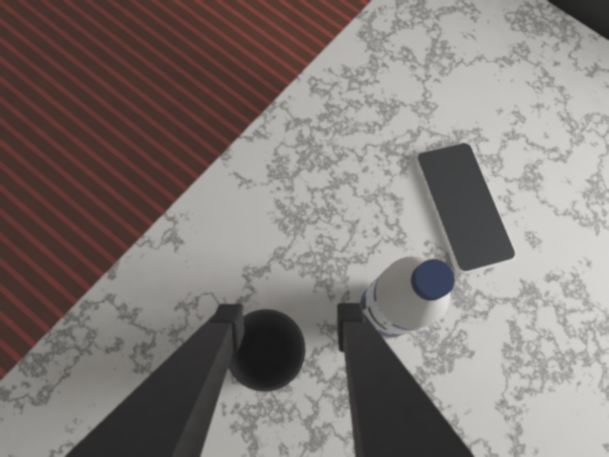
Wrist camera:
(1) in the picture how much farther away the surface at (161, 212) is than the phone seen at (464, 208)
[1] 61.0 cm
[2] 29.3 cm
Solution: 1
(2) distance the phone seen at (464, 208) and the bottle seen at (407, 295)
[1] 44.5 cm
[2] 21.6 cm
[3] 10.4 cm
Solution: 2
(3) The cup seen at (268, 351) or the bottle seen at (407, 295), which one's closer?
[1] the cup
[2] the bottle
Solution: 2
